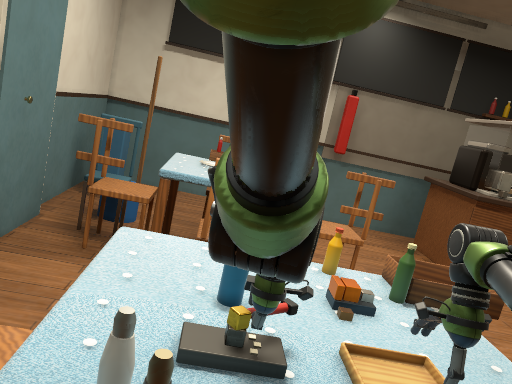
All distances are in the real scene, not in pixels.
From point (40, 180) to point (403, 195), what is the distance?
4.587 meters

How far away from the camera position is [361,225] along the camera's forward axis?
6.194 meters

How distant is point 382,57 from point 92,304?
17.977 ft

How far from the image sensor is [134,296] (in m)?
1.088

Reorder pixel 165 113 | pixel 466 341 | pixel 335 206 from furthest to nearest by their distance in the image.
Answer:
pixel 335 206 > pixel 165 113 > pixel 466 341

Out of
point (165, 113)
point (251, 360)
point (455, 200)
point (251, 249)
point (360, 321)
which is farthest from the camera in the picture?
point (165, 113)

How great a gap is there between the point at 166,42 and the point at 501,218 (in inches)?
171.75

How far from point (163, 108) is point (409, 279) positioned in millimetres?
4743

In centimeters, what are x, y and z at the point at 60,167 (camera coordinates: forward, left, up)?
(439.1, 194.9, 24.4)

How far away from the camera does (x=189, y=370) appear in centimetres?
84.5

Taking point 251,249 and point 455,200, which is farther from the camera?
point 455,200

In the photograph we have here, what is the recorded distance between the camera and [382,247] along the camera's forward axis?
5.348 metres

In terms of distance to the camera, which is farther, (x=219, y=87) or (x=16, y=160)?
(x=219, y=87)

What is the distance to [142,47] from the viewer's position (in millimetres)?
5570

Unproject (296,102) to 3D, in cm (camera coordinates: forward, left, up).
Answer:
(23.3, -2.1, 4.7)

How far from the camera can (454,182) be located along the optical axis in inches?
203.83

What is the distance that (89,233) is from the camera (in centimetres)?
361.0

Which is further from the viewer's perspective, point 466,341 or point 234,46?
point 466,341

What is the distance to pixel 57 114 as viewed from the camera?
4.021 m

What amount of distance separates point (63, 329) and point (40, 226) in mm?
2954

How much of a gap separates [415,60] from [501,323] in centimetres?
347.9

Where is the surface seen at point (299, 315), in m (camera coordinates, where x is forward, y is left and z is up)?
(1.191, -0.118, -0.334)

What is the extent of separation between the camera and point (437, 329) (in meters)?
1.306
